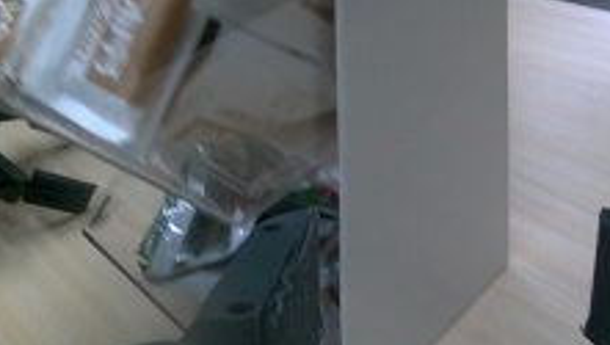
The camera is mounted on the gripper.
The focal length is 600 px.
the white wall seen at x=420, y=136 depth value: 218 mm
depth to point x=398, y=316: 252 mm
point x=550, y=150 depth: 380 mm
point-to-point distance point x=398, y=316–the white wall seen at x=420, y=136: 83 mm
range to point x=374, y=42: 185 mm
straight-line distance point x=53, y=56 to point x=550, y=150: 309 mm
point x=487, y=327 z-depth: 287 mm
